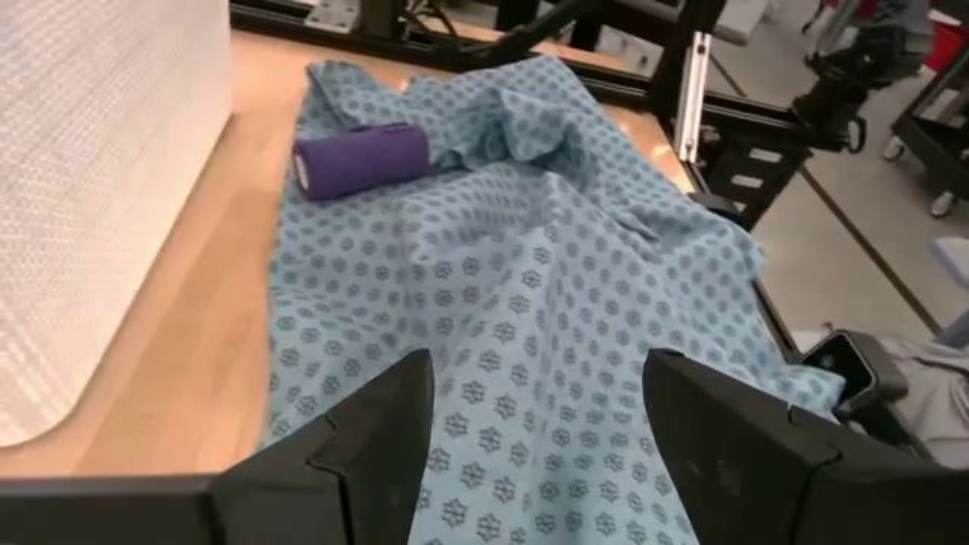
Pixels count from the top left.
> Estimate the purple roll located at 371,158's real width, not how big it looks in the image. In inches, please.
1.9 in
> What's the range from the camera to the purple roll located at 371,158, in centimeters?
38.3 cm
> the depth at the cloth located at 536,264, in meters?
0.238 m
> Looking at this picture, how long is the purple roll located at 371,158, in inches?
4.1 in
